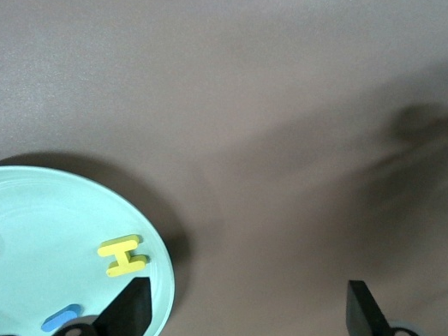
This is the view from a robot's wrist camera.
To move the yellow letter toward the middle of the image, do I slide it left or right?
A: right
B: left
A
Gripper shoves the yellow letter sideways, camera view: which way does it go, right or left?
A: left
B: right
A
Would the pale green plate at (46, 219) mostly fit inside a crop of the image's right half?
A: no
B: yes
A
